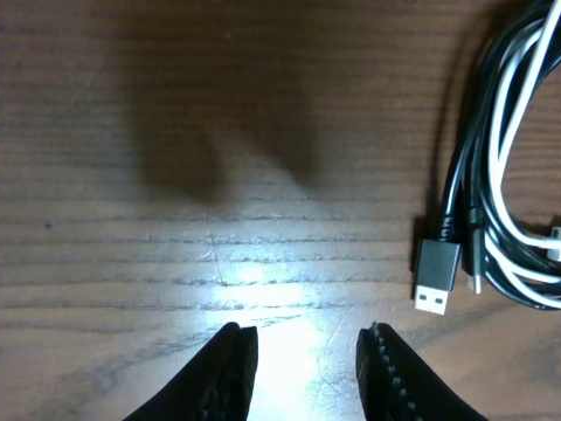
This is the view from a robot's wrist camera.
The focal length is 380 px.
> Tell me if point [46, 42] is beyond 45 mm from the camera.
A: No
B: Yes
B: Yes
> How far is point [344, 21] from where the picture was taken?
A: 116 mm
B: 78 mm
A: 116 mm
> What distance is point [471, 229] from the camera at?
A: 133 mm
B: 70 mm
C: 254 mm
A: 133 mm
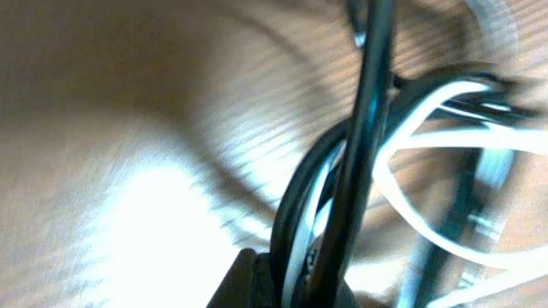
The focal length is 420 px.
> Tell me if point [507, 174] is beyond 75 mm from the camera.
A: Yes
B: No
A: Yes
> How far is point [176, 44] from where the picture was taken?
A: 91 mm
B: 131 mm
B: 131 mm
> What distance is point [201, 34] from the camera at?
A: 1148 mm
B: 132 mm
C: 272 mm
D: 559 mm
B: 132 mm
